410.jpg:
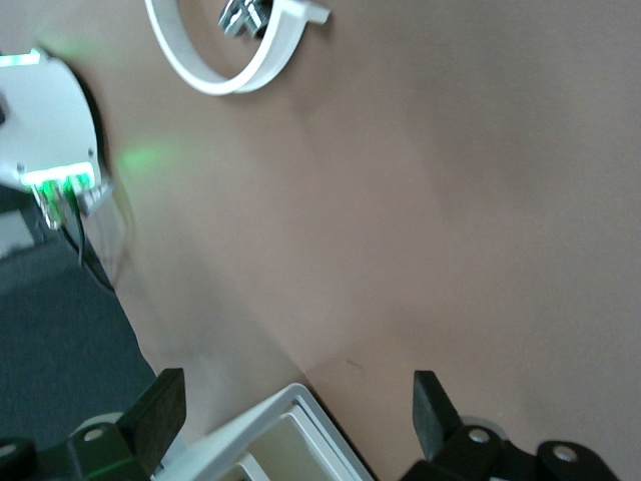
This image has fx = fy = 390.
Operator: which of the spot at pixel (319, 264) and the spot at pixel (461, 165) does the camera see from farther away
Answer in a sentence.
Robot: In terms of distance to the camera, between the spot at pixel (319, 264) and the spot at pixel (461, 165) the larger belongs to the spot at pixel (319, 264).
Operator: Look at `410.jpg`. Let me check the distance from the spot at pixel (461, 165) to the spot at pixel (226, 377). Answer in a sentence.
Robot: distance from the spot at pixel (461, 165) to the spot at pixel (226, 377) is roughly 42.0 centimetres
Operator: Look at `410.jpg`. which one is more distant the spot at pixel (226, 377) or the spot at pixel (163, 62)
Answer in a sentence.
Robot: When the spot at pixel (226, 377) and the spot at pixel (163, 62) are compared by camera distance, the farther is the spot at pixel (226, 377).
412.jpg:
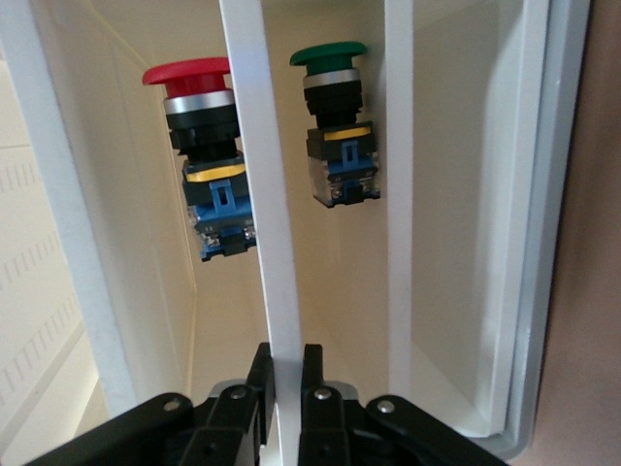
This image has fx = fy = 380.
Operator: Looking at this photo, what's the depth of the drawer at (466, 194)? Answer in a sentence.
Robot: From where the picture was taken, the drawer at (466, 194) is about 23.2 centimetres away.
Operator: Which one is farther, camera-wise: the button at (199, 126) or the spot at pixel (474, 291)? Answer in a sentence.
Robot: Checking the button at (199, 126) against the spot at pixel (474, 291), the farther from the camera turns out to be the spot at pixel (474, 291).
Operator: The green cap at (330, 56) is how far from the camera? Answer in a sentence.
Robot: By my estimate, the green cap at (330, 56) is 17.7 centimetres from the camera.
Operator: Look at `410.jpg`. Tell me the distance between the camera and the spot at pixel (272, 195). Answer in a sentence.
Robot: By my estimate, the spot at pixel (272, 195) is 33.3 centimetres from the camera.
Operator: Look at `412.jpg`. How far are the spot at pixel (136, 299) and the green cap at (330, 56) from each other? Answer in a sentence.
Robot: Measured in 3D, the distance from the spot at pixel (136, 299) to the green cap at (330, 56) is 15.1 centimetres.
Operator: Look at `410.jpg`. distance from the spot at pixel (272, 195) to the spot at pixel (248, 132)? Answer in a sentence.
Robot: The spot at pixel (272, 195) and the spot at pixel (248, 132) sit about 5.7 centimetres from each other.
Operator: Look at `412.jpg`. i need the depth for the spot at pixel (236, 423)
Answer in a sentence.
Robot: The spot at pixel (236, 423) lies at roughly 9.8 centimetres from the camera.
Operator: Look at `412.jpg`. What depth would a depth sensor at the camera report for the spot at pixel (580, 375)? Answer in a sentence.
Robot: Along the camera's viewing axis, the spot at pixel (580, 375) is 19.2 centimetres out.
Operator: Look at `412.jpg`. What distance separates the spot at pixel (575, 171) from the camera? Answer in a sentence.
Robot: The spot at pixel (575, 171) sits 18.2 centimetres from the camera.
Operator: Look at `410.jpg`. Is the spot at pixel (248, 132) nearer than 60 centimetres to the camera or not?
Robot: yes
